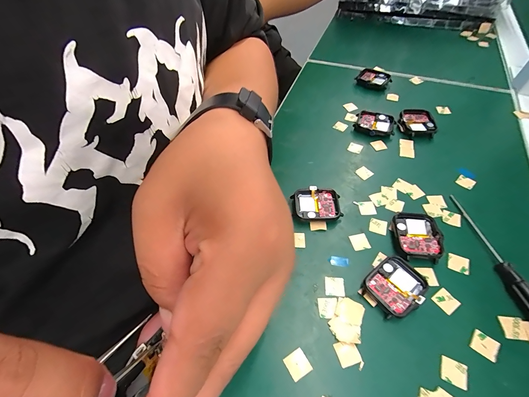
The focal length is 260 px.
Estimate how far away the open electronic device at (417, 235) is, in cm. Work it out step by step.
Opposite edges: (392, 236), (443, 236)
Actual size ≈ 4.6 cm
Size in pixels = 443 − 392 = 51 px
Depth = focal length × actual size / size in pixels = 260 × 4.6 / 51 = 23.5 cm
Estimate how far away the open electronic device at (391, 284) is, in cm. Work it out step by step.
Opposite edges: (379, 263), (414, 309)
Actual size ≈ 4.7 cm
Size in pixels = √((414 − 379)² + (309 − 263)²) = 58 px
Depth = focal length × actual size / size in pixels = 260 × 4.7 / 58 = 21.1 cm
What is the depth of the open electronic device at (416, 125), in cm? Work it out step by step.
Opposite edges: (397, 125), (436, 125)
Actual size ≈ 5.0 cm
Size in pixels = 436 − 397 = 39 px
Depth = focal length × actual size / size in pixels = 260 × 5.0 / 39 = 33.3 cm
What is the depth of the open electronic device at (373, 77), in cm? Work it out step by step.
Opposite edges: (358, 73), (391, 81)
Actual size ≈ 5.1 cm
Size in pixels = √((391 − 358)² + (81 − 73)²) = 34 px
Depth = focal length × actual size / size in pixels = 260 × 5.1 / 34 = 39.0 cm
